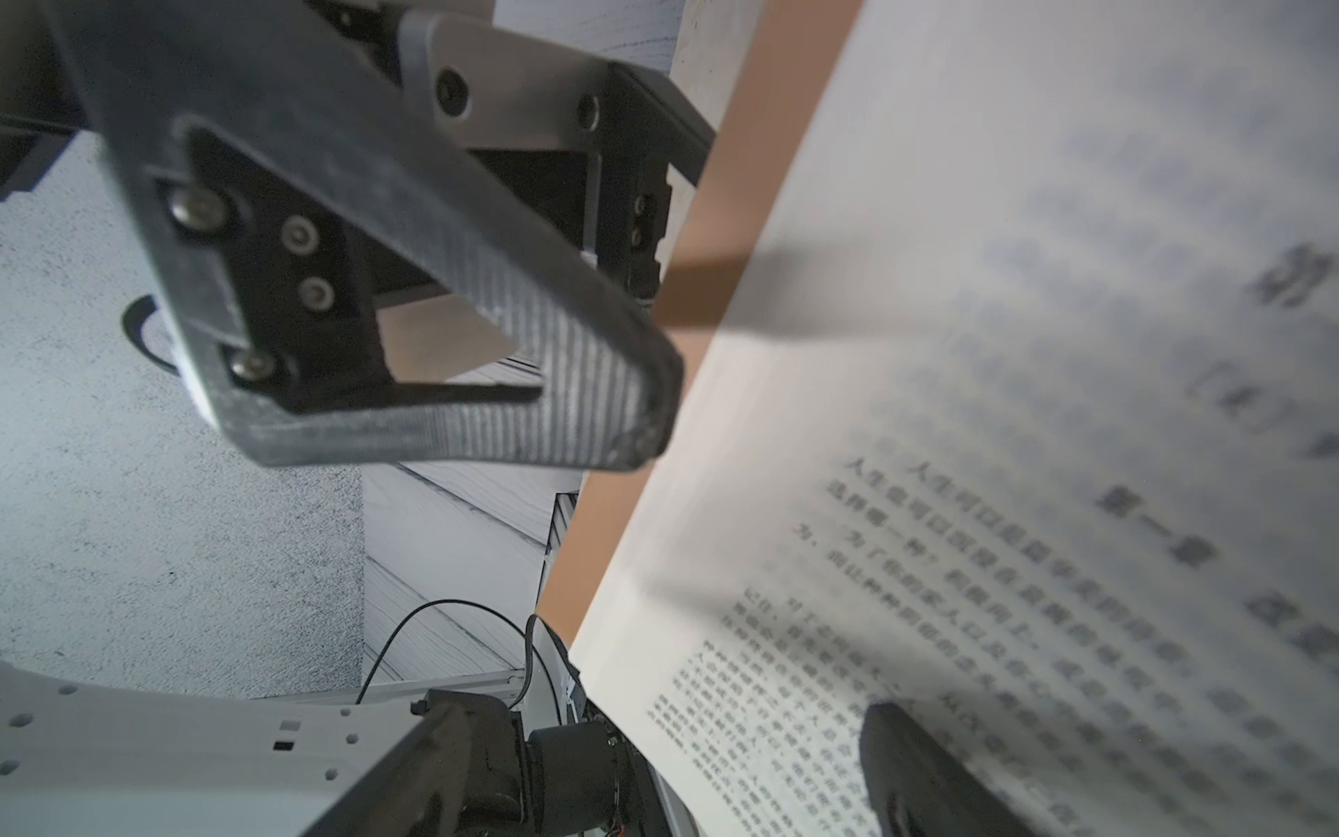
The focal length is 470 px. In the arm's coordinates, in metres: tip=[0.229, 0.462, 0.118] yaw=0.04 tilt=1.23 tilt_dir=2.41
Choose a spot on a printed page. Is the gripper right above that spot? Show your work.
Printed page: pixel (992, 489)
Going straight down, the gripper lands at: (761, 689)
Gap right in the picture ~ 0.052 m
Gap up in the picture ~ 0.036 m
Picture right, in the arm's axes = (cos(yaw), sin(yaw)) = (cos(0.04), sin(0.04)) = (0.999, 0.040)
Picture up, in the arm's axes = (-sin(yaw), cos(yaw)) = (-0.040, 0.999)
Move = gap right * picture right + gap up * picture up = 0.052 * (0.999, 0.040) + 0.036 * (-0.040, 0.999) = (0.051, 0.038) m
Goal = tip + move = (0.229, 0.462) + (0.051, 0.038) = (0.280, 0.500) m
Length of the move = sqrt(0.051**2 + 0.038**2) = 0.064 m
Lined up (within 0.02 m)? 0.064 >= 0.02, so no
